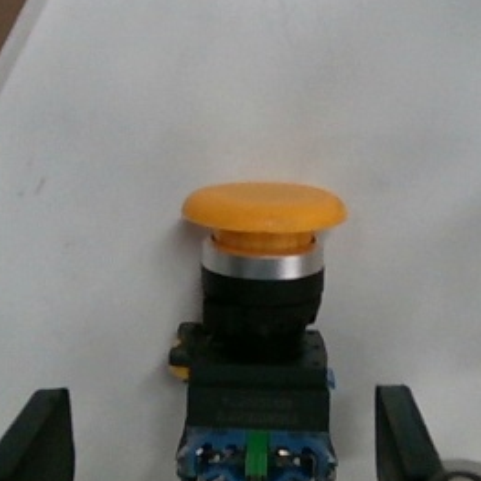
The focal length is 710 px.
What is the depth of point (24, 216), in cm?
19.0
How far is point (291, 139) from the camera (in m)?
0.189
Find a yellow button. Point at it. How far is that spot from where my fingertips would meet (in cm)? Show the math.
Where the fingertips would meet: pixel (222, 414), depth: about 16.4 cm
Yellow button: pixel (251, 216), depth: about 16.2 cm
Ahead = object depth - fingertip depth = 16.2 - 16.4 = -0.2 cm
Right of the fingertips: about 0.7 cm
Down from the fingertips: about -4.6 cm
Distance = sqrt(ahead^2 + right^2 + down^2) = sqrt((-0.2)^2 + 0.7^2 + (-4.6)^2) = 4.7 cm
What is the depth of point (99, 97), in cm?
18.8
